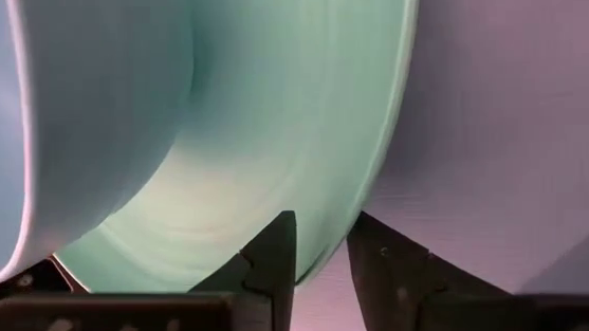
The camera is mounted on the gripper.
Check which of the surface at (69, 184) and the surface at (393, 171) is farther from the camera.
[A] the surface at (69, 184) [B] the surface at (393, 171)
Answer:
[B] the surface at (393, 171)
In this picture, how far from the camera is the surface at (108, 67)?
[A] 3.1 inches [B] 6.2 inches
Answer:
[A] 3.1 inches
i need the depth for the surface at (282, 122)
[A] 22.8 inches [B] 5.0 inches [C] 2.3 inches [D] 10.6 inches
Answer:
[B] 5.0 inches
What's the camera depth reading for the surface at (485, 232)?
[A] 4.0 inches [B] 2.1 inches
Answer:
[A] 4.0 inches
Give me the range from the camera to the surface at (242, 148).
[A] 3.4 inches [B] 5.4 inches
Answer:
[B] 5.4 inches
Give me the range from the camera to the surface at (257, 58).
[A] 34.2 inches [B] 17.8 inches [C] 9.3 inches [D] 4.9 inches
Answer:
[D] 4.9 inches
Checking: how far is the surface at (393, 171) from the surface at (108, 67)?
[A] 3.5 inches [B] 2.4 inches [C] 5.1 inches [D] 7.5 inches
Answer:
[A] 3.5 inches
